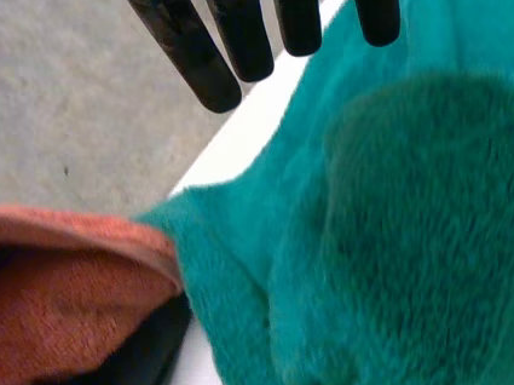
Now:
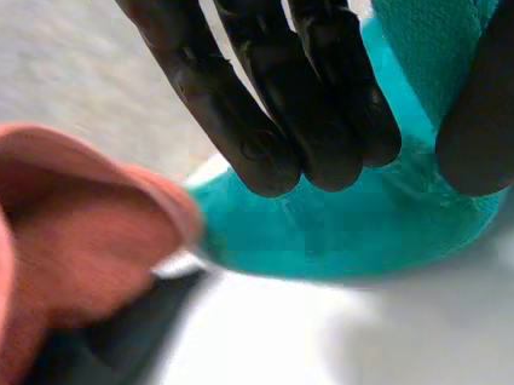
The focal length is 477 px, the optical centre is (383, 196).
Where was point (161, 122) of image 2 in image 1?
[148, 114]
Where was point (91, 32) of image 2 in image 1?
[56, 26]
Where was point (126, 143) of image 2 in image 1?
[115, 140]
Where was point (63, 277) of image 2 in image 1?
[36, 347]
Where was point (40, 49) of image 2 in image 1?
[5, 52]
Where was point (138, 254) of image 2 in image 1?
[119, 302]
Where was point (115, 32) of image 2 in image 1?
[82, 23]
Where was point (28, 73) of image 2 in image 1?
out of view
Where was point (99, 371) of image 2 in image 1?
out of view
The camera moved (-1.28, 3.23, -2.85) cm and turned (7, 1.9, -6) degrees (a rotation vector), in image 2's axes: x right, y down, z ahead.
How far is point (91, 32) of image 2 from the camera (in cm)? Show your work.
In image 1: (56, 26)
Lens distortion: small
With the camera's turn undone = (56, 26) rotated by (-7, -1.9, 6) degrees = (62, 53)
Parallax in x = 62 - 91 = -29 px
Pixels from centre = 62 - 383 = -321 px
Depth = (focal length * move right - pixels from centre * move ahead) / parallax = (477 * (-1.28) - (-321) * (-2.85)) / (-29) = (-610.56 - 914.85) / (-29) = -1525.41 / (-29) = 52.6 cm
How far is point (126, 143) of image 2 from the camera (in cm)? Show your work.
In image 1: (115, 140)
Lens distortion: small
With the camera's turn undone = (115, 140) rotated by (-7, -1.9, 6) degrees = (101, 169)
Parallax in y = 169 - 143 = 26 px
Pixels from centre = 169 - 196 = -27 px
Depth = (focal length * move down - pixels from centre * move ahead) / parallax = (477 * 3.23 - (-27) * (-2.85)) / 26 = (1540.71 - 76.95) / 26 = 1463.76 / 26 = 56.3 cm
